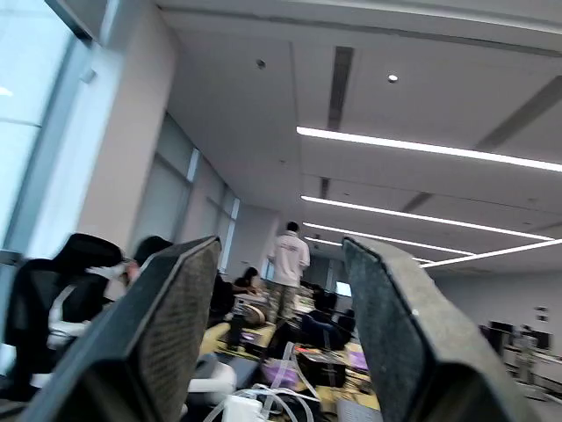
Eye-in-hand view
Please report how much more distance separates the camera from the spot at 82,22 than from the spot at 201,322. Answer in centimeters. approximately 137.5 centimeters
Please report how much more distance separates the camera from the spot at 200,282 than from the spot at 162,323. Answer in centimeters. approximately 2.2 centimeters
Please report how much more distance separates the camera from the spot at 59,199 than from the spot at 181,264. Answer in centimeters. approximately 137.9 centimeters
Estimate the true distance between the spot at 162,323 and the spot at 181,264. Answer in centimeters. approximately 1.6 centimeters
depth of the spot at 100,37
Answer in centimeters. approximately 160.8 centimeters
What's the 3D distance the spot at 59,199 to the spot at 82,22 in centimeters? approximately 98.9 centimeters
